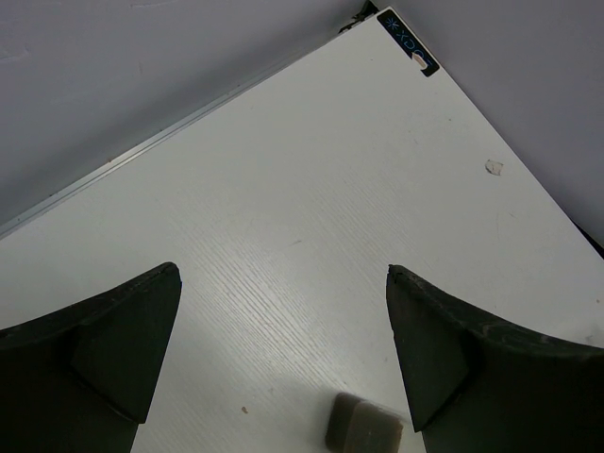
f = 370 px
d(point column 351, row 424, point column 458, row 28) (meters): 0.496
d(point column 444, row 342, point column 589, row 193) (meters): 0.572
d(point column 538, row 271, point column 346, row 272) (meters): 0.277
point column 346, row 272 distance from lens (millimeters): 400
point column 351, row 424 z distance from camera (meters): 0.316
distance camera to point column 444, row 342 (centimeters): 9.0
